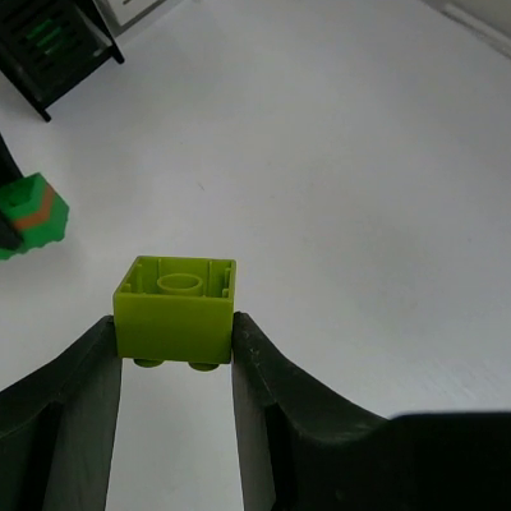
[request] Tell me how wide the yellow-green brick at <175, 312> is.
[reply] About 1.3 inches.
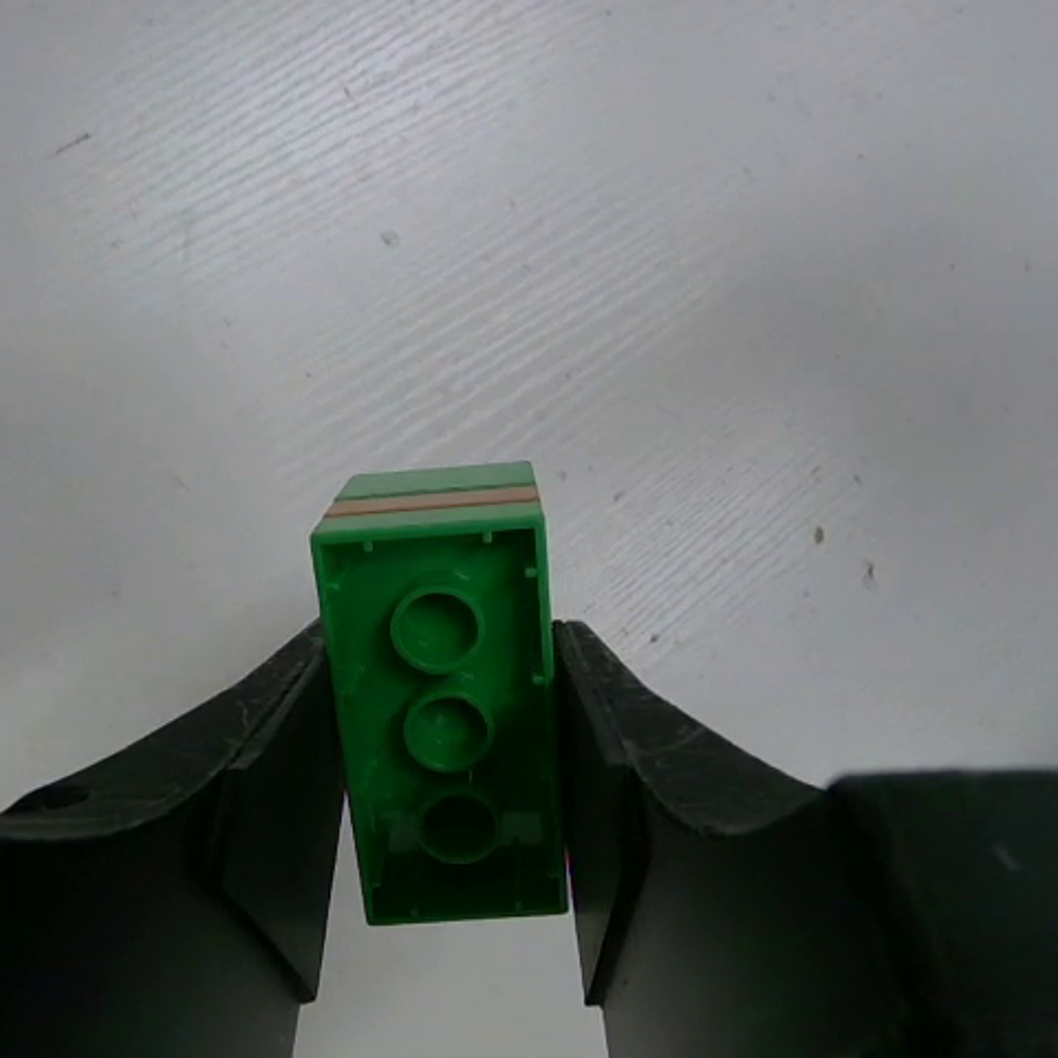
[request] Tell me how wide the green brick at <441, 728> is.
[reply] About 1.2 inches.
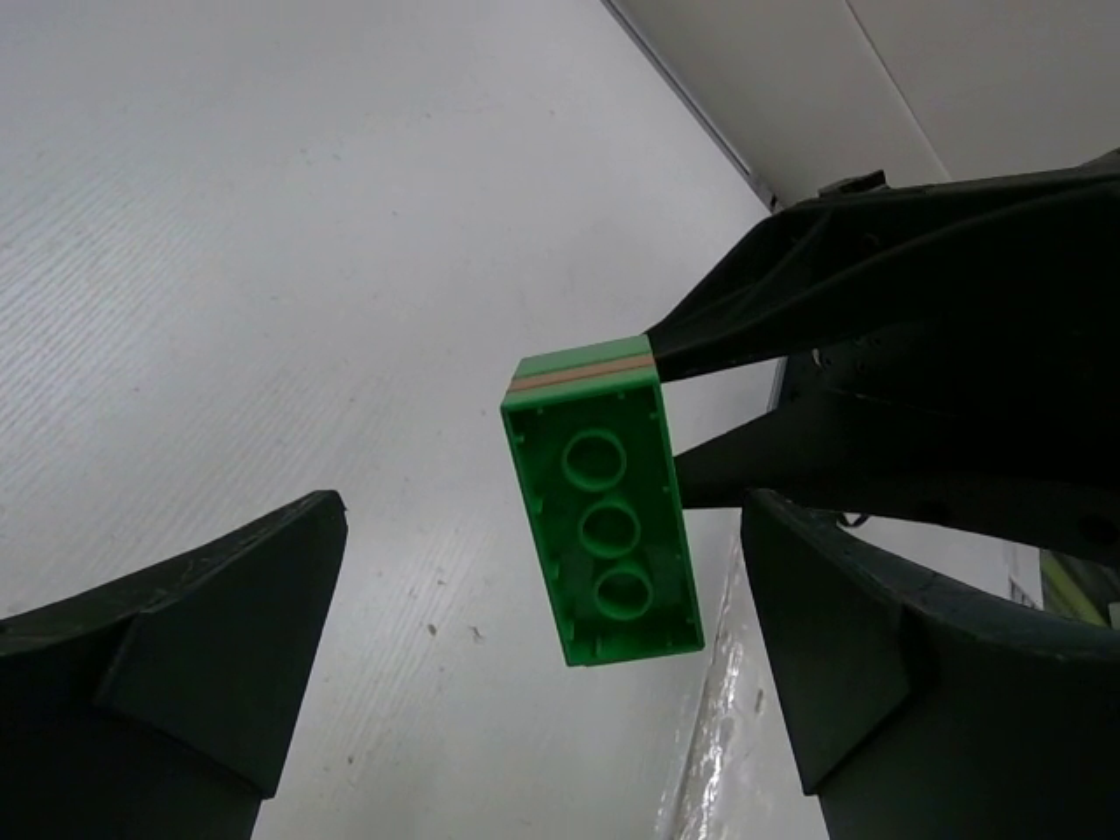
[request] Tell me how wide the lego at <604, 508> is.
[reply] About 1.2 inches.
